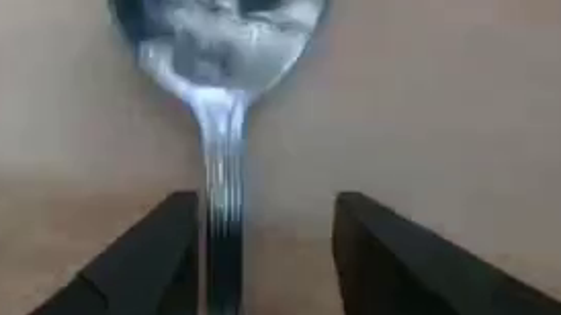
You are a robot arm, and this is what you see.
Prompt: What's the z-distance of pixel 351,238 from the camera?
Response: 10 cm.

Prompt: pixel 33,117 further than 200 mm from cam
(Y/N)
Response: N.

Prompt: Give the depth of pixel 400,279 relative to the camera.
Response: 8 cm.

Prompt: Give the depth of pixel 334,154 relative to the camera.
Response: 12 cm.

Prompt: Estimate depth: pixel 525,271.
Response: 13 cm.

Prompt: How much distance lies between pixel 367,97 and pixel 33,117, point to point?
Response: 6 cm.

